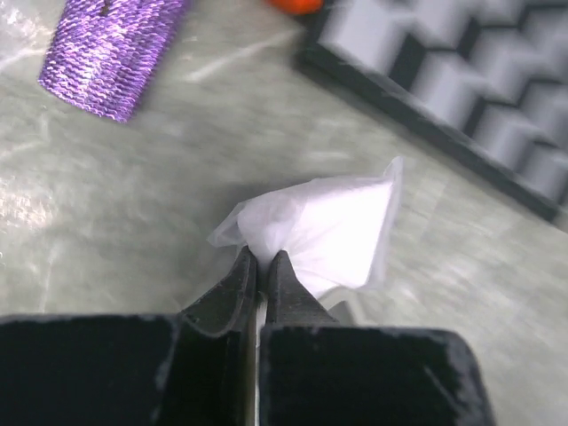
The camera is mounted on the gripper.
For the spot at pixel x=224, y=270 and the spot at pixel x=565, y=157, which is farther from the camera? the spot at pixel x=565, y=157
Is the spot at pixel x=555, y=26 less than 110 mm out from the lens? no
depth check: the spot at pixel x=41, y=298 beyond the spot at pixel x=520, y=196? no
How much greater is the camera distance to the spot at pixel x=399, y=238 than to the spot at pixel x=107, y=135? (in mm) roughly 102 mm
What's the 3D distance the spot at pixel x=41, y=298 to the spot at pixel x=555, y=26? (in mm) roughly 371 mm
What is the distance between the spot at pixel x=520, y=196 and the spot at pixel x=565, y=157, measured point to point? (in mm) roughly 60 mm
